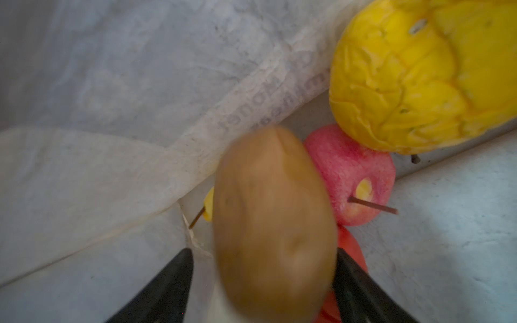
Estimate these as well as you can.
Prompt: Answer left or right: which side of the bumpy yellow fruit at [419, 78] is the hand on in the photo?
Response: Left.

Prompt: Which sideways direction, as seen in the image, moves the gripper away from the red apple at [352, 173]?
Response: Left.

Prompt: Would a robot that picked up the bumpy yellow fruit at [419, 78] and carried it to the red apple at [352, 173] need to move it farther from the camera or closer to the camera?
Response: Farther.

